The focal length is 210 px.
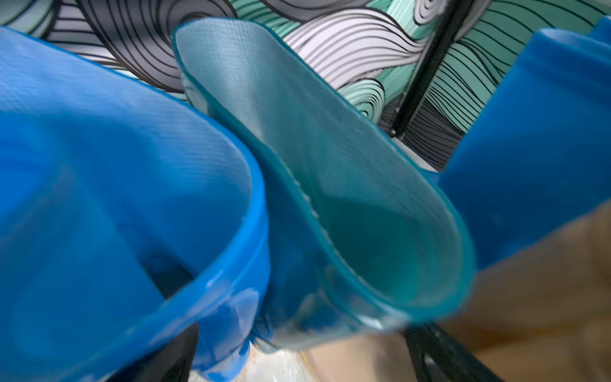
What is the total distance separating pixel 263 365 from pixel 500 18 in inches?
23.08

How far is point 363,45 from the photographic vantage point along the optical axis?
1.076 ft

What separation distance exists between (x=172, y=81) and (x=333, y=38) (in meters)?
0.211

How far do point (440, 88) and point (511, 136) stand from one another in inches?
13.13

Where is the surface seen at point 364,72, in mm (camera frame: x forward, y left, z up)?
(365, -108, 196)

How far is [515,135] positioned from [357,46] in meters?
0.235

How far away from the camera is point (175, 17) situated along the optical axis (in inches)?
7.44

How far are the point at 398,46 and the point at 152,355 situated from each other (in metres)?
0.469

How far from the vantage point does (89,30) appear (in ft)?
0.548

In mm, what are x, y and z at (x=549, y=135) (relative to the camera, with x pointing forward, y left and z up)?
(161, -186, 42)

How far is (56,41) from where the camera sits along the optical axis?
161 mm

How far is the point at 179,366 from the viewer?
0.070 m

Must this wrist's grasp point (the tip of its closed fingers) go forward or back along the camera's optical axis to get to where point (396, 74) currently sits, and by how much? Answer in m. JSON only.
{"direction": "forward", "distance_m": 0.318}

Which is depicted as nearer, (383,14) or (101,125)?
(101,125)

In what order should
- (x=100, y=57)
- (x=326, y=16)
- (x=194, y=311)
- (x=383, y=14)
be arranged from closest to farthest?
(x=194, y=311) < (x=100, y=57) < (x=326, y=16) < (x=383, y=14)

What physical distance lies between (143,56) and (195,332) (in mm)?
228

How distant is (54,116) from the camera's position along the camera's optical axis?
0.107 meters

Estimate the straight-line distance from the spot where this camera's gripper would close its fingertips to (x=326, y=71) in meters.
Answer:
0.320

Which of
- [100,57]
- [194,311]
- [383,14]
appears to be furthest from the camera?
[383,14]

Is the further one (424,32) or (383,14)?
(424,32)

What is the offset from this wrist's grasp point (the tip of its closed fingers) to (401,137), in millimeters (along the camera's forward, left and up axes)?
(467, -262, 191)

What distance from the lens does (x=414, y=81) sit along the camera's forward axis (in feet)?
1.510

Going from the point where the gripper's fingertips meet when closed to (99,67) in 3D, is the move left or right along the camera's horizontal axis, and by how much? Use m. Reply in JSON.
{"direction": "left", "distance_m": 0.095}

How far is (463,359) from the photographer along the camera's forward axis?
0.065 metres

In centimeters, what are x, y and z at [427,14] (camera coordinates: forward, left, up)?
(35.5, -21.0, 28.1)

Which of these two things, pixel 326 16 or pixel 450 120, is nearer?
pixel 326 16

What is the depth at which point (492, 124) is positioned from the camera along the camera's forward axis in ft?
0.634
